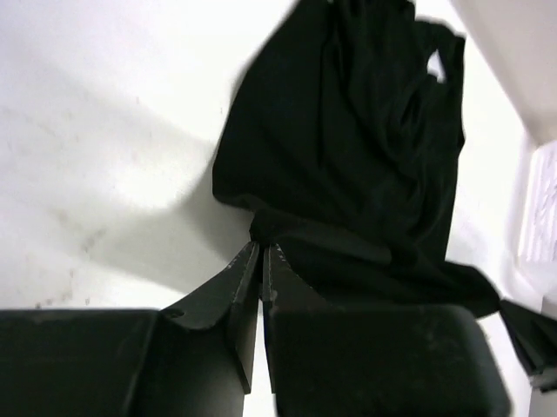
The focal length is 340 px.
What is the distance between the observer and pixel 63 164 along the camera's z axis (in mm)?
217

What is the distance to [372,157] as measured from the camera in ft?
1.255

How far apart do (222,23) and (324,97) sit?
4.70 inches

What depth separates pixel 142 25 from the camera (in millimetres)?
249

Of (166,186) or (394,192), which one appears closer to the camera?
(166,186)

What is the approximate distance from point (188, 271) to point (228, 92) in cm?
15.3

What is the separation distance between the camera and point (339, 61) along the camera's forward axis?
1.169ft

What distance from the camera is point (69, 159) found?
0.718 feet

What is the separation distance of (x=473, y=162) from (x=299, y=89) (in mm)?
365

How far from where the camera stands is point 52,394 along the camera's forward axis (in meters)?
0.030

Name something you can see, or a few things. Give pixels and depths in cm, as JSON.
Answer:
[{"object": "garment", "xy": [365, 156], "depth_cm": 37.6}]

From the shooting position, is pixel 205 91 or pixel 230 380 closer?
pixel 230 380

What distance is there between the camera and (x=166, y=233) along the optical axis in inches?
9.99

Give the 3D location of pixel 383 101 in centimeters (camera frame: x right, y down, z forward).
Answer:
(13.0, -13.1, 39.3)

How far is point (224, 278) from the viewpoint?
10.1 centimetres

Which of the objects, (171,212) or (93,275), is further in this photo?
(171,212)

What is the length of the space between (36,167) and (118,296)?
0.099m

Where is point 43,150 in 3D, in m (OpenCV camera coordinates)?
(-0.143, -0.039, 0.211)
